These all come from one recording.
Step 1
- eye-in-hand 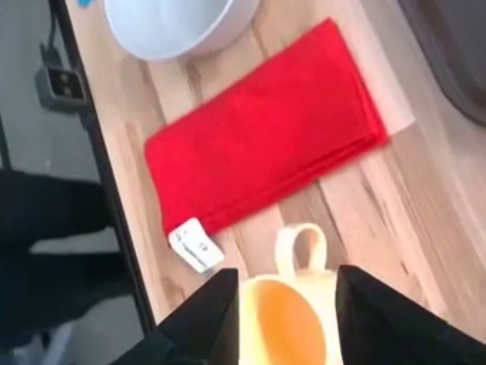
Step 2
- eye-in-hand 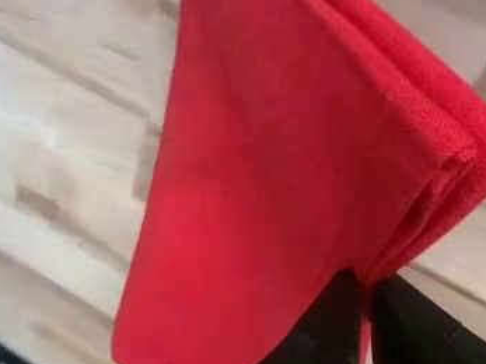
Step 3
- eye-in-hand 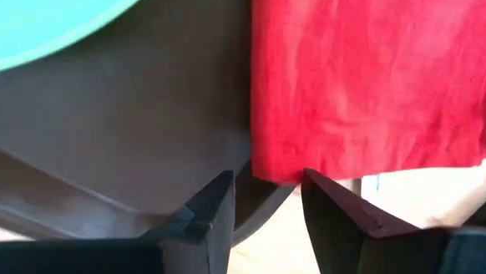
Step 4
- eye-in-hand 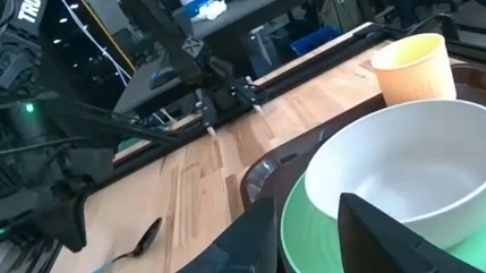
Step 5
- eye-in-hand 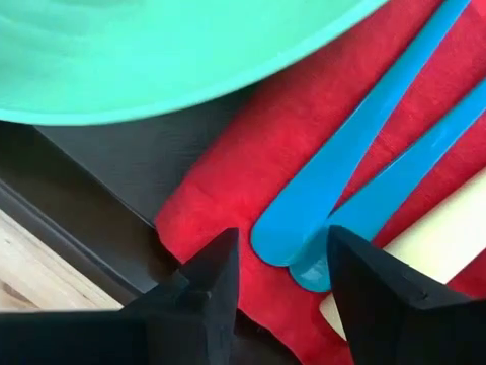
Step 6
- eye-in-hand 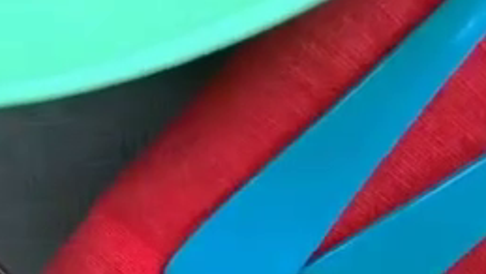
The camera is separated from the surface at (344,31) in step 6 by 10.1 cm.
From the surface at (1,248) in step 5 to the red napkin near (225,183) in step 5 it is 12.2 cm.
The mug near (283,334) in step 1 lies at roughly 31.5 cm from the camera.
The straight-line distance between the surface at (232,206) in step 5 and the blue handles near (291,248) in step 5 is 2.5 cm.
